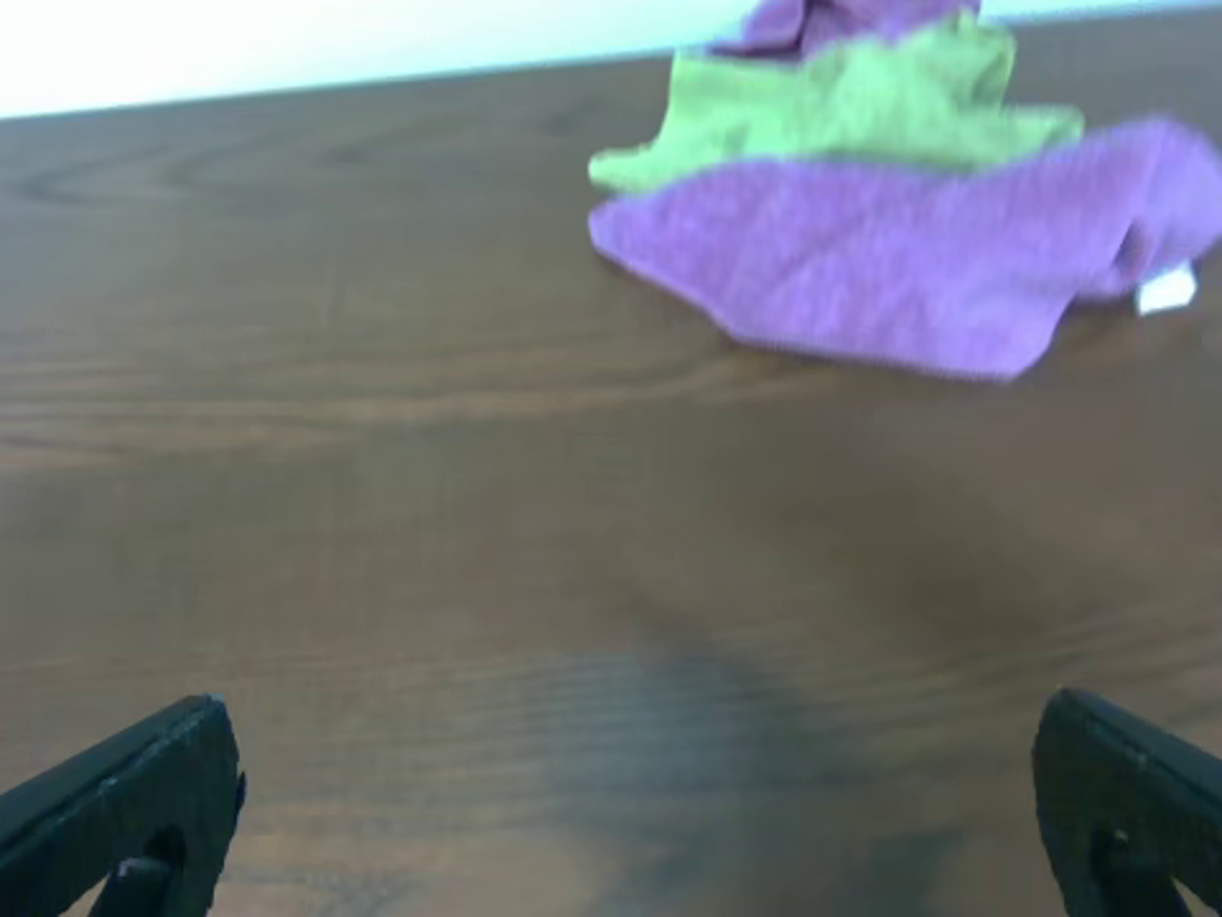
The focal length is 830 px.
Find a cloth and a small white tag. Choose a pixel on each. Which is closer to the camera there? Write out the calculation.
Cloth: at (899, 266), depth ≈ 33.0 cm
Small white tag: at (1167, 291), depth ≈ 37.0 cm
Compare the depths: 33.0 < 37.0
Answer: cloth
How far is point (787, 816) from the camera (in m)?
0.242
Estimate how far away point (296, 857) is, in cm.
24.3
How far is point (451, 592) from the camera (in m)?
0.300
